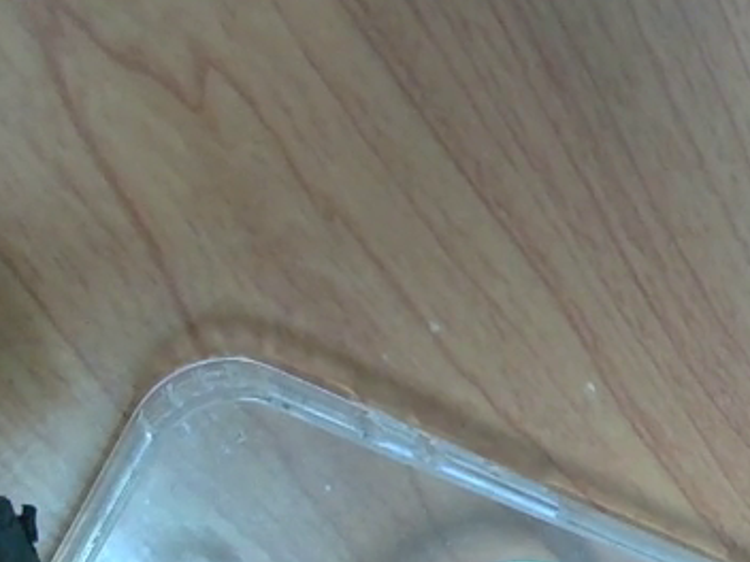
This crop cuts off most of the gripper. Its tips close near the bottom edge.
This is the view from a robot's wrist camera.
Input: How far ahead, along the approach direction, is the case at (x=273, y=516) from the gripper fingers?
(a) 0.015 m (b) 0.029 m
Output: (b)
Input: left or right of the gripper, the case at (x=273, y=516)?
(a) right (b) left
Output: (b)
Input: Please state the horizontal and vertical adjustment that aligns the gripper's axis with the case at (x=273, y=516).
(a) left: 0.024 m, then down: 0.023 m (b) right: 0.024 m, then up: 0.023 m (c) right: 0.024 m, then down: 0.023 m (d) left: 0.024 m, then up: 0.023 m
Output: (a)
